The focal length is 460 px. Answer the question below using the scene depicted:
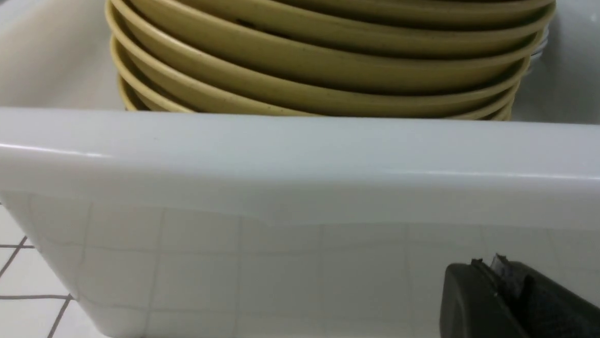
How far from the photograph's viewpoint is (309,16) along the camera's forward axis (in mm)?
162

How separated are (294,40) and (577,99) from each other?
0.32 metres

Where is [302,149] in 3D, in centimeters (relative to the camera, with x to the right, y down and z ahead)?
(0.1, -0.6, 13.5)

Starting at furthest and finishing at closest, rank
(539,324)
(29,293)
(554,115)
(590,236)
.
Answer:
(554,115) → (29,293) → (590,236) → (539,324)

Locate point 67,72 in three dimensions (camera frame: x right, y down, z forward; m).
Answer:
(-0.118, -0.049, 0.240)

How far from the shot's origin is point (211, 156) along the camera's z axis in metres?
0.13

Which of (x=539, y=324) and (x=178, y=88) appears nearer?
(x=539, y=324)

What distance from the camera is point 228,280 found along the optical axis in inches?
7.88

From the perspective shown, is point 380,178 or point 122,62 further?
point 122,62

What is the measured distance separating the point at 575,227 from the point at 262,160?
0.10 m

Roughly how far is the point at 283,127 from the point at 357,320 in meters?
0.13

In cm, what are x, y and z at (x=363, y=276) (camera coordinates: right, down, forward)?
(2.7, 4.5, 19.2)

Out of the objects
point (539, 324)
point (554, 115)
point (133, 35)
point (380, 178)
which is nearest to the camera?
point (539, 324)

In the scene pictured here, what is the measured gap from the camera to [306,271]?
0.19 meters

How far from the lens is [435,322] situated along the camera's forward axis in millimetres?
224

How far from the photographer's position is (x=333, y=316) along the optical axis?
0.730ft

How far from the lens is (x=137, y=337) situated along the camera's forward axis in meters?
0.25

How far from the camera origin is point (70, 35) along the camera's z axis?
0.797 ft

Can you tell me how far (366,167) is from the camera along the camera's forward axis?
0.429ft

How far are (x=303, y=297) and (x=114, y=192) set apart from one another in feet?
0.35

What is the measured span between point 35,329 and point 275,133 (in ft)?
0.67

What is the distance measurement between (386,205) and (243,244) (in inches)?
2.69

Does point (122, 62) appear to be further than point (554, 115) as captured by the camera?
No
